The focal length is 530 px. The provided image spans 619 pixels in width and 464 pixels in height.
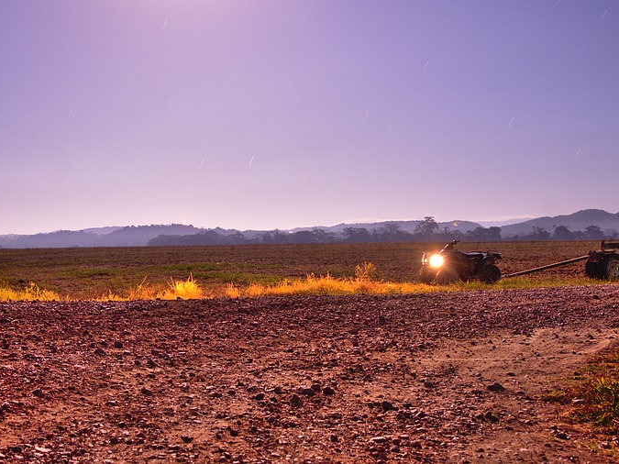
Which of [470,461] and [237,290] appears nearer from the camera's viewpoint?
[470,461]

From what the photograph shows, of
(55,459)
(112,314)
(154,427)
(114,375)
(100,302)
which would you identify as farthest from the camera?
(100,302)

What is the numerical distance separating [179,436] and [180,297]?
353 inches

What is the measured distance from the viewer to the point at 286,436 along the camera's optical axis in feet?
14.0

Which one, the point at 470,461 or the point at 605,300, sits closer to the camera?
the point at 470,461

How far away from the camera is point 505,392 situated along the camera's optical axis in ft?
17.1

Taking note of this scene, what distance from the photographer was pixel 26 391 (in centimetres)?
517

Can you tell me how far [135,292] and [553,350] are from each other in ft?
45.5

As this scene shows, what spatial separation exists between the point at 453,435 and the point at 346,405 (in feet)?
3.68

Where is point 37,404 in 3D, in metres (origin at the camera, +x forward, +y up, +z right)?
(4.83, -1.60, -2.53)

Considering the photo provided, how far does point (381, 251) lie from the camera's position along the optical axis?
71.3 metres

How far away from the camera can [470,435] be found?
13.9 feet

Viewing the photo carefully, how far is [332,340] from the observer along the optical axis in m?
7.95

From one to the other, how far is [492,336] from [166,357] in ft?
15.4

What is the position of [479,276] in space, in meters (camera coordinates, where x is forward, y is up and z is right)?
(18.42, -1.55, 5.85)

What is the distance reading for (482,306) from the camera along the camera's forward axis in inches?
401

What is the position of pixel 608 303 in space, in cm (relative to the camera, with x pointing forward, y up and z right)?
(994, -134, 554)

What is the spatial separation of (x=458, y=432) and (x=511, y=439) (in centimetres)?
39

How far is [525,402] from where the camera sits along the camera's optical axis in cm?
495

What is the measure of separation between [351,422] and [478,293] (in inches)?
329

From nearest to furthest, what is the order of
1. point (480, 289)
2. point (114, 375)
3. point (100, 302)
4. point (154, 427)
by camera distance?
point (154, 427) < point (114, 375) < point (100, 302) < point (480, 289)

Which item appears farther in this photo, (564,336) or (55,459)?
(564,336)

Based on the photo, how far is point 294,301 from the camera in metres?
11.4
